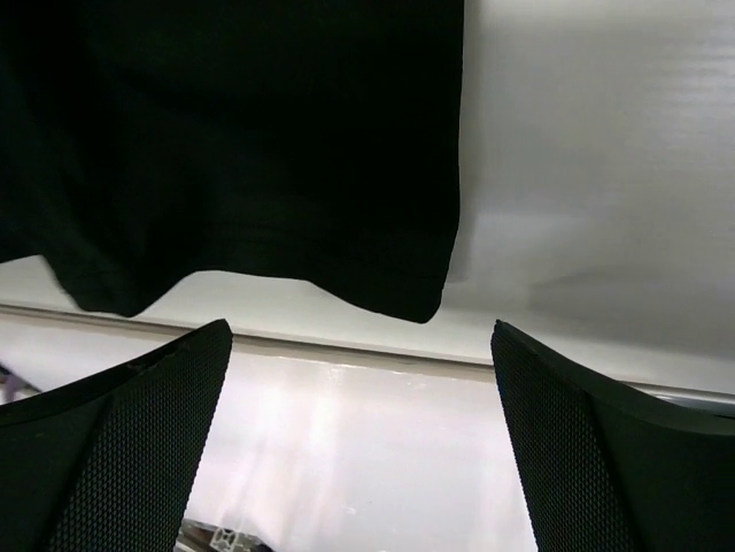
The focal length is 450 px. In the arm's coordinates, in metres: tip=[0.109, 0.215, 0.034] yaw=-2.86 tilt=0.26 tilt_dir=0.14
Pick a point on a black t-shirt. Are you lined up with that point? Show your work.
Black t-shirt: pixel (185, 137)
Going straight down, the gripper lands at: (370, 300)
Error right in the image ≈ -0.060 m
Error up in the image ≈ 0.051 m
Image right, in the arm's axes = (cos(yaw), sin(yaw)) = (cos(-2.86), sin(-2.86)) = (-0.961, -0.278)
Image up, in the arm's axes = (-sin(yaw), cos(yaw)) = (0.278, -0.961)
Move = error right × image right + error up × image up = -0.060 × (-0.961, -0.278) + 0.051 × (0.278, -0.961) = (0.072, -0.032) m
Goal = tip + move = (0.109, 0.215) + (0.072, -0.032) = (0.181, 0.183) m
Distance to move = √(0.072² + (-0.032)²) = 0.079 m
Lined up (within 0.02 m)? 0.079 ≥ 0.02, so no
